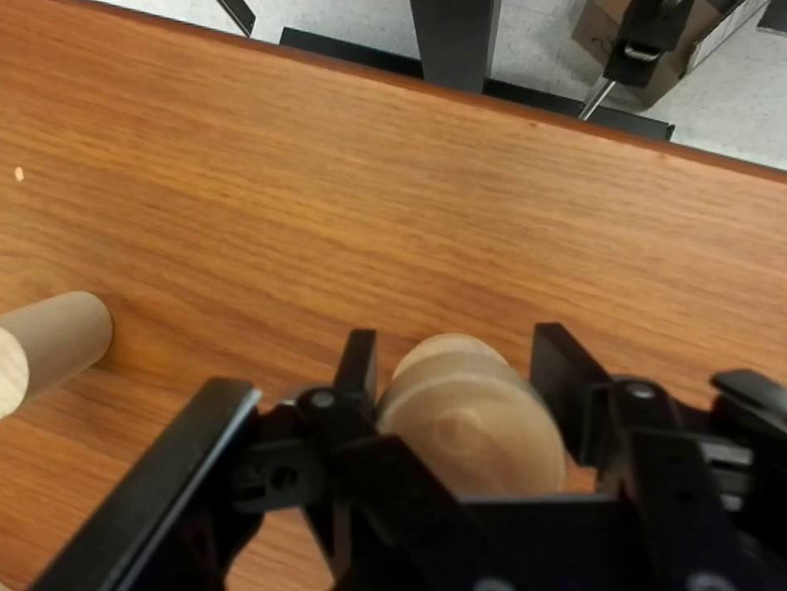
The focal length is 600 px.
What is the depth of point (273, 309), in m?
0.250
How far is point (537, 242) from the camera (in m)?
0.230
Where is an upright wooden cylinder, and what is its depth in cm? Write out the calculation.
Location: (26, 357)
Edge pixels: (4, 313), (49, 388)
Span in the image = sqrt((49 - 4)^2 + (388 - 313)^2) = 87 px
True span ≈ 3.0 cm
Depth = focal length * true span / span in the image = 600 * 3.0 / 87 = 20.7 cm
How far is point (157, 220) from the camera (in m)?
0.256
